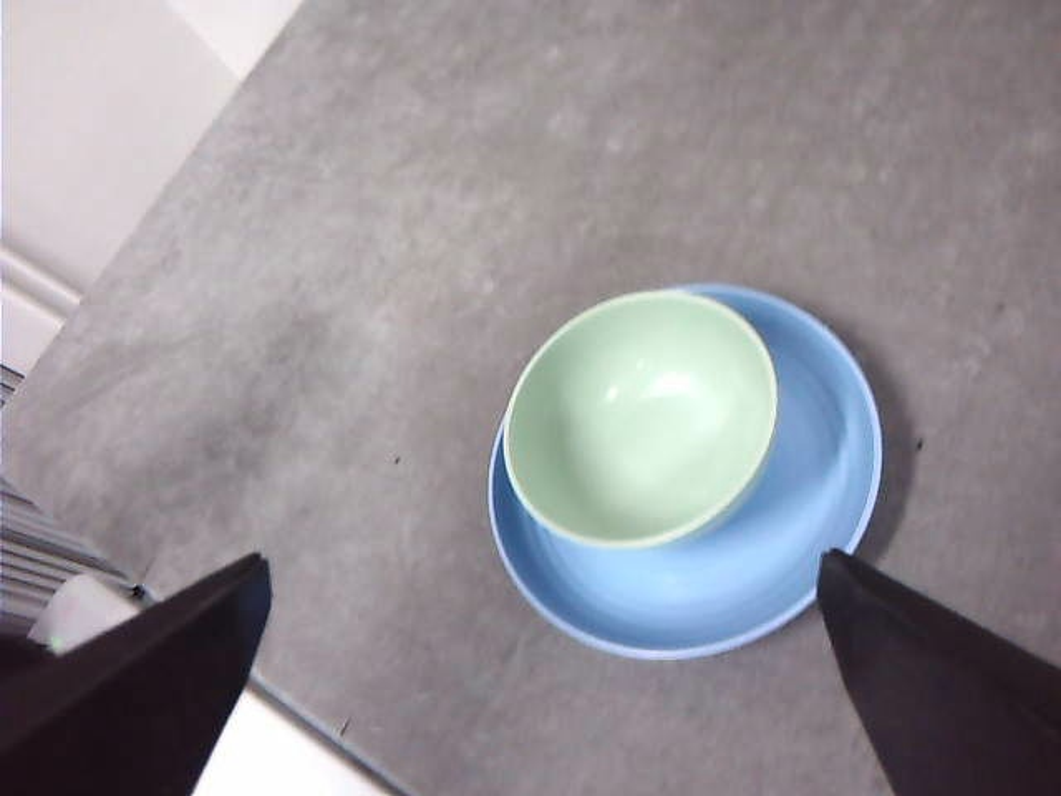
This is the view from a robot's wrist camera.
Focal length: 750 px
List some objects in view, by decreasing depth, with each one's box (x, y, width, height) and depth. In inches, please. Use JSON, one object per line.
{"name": "light green bowl", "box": [504, 290, 274, 257], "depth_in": 16.3}
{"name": "blue plate", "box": [487, 285, 395, 373], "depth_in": 13.9}

